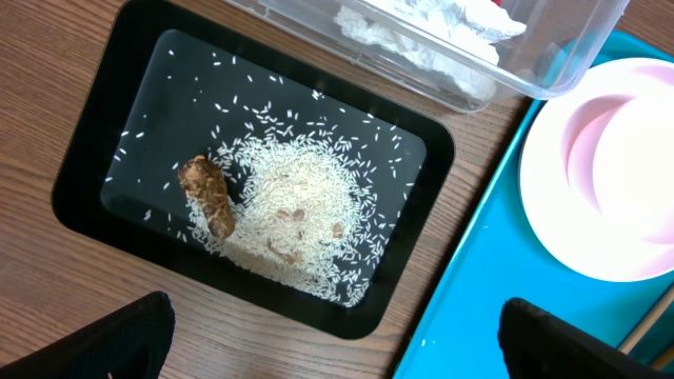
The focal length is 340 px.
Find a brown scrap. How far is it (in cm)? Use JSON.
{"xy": [200, 174], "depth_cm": 26.9}
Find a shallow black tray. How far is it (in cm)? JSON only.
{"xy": [149, 17], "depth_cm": 26.0}
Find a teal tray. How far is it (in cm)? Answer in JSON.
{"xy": [503, 267], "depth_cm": 30.9}
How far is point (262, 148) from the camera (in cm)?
29.0
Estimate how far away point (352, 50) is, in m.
0.282
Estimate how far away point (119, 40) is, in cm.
25.0
